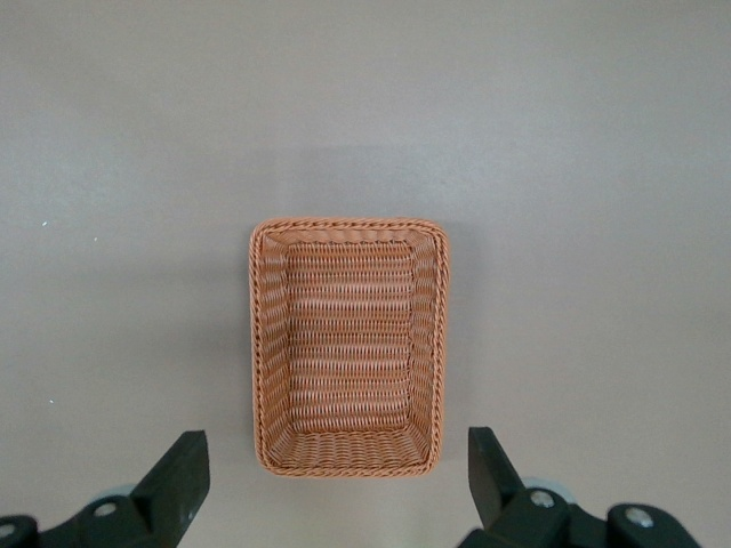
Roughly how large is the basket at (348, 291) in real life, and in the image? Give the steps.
Actual size ≈ 32.9 cm
Edges: (349, 219), (349, 475)
Apparent size = 475 - 219 = 256 px
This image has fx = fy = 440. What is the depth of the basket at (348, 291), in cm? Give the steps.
Distance = focal length · actual size / apparent size = 440 · 32.9 / 256 = 56.5 cm
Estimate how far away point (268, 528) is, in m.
0.650
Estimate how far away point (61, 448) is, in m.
0.634
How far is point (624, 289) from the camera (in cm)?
60.2
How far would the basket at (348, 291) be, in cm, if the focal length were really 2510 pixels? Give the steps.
Distance = focal length · actual size / apparent size = 2510 · 32.9 / 256 = 322.6 cm
